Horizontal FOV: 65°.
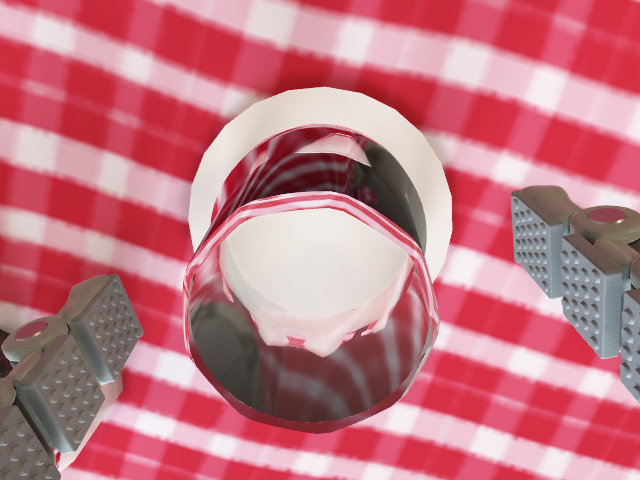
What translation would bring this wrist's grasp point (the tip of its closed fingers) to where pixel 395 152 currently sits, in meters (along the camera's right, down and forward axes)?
(0.030, -0.041, 0.038)

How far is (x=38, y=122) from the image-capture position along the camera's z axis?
191 millimetres

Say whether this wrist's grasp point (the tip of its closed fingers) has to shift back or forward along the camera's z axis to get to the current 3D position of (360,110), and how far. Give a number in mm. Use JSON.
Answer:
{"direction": "forward", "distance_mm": 34}

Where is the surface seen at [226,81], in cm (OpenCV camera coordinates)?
(-3.5, -5.9, 18.5)

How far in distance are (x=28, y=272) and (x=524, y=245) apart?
0.629 feet

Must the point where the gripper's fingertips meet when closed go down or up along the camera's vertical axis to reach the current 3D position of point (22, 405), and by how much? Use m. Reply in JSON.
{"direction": "down", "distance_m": 0.029}

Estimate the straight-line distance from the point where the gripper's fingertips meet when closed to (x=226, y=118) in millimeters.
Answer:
75

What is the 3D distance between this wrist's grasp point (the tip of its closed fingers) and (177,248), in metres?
0.079

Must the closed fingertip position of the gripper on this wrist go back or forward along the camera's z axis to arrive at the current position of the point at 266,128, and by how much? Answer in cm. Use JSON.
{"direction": "forward", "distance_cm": 3.7}

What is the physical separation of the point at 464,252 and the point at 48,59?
0.175m

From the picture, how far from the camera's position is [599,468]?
226 millimetres

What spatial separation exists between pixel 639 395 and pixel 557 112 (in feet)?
0.407

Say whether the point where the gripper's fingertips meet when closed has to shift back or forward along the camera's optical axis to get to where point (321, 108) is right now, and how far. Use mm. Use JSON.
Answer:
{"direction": "forward", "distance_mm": 35}

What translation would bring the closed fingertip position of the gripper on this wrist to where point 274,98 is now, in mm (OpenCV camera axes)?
(-16, -60, 34)

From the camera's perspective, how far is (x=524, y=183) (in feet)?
0.632

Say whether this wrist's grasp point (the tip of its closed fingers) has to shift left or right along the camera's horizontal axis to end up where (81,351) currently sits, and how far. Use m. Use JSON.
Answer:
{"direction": "left", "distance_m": 0.062}

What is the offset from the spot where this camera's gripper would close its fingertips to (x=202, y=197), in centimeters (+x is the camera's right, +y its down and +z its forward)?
(-4.5, -2.4, 4.5)

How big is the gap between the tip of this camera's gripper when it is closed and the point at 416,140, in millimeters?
69

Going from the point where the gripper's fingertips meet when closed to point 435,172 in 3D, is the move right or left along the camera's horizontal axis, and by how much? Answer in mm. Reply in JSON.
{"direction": "right", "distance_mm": 45}

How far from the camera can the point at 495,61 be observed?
18.1 centimetres
